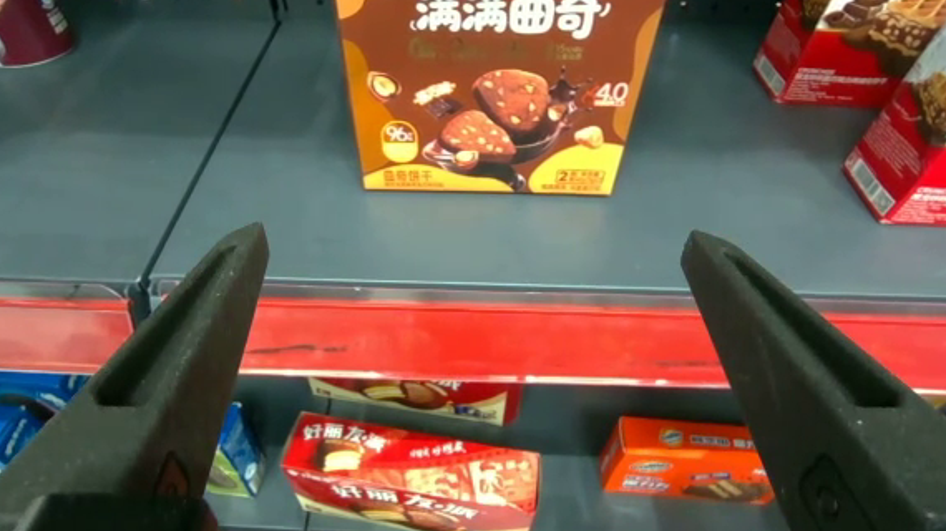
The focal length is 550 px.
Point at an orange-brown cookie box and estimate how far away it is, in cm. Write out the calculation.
Location: (427, 483)
Edges: (284, 458), (536, 503)
Apparent span = sqrt((536 - 284)**2 + (503 - 458)**2) = 256 px
Actual span ~ 24.2 cm
Depth = focal length * actual span / apparent span = 550 * 24.2 / 256 = 52.0 cm
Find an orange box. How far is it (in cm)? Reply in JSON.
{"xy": [669, 458], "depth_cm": 54.1}
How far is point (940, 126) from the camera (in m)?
0.249
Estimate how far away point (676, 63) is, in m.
0.402
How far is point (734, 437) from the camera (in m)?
0.543
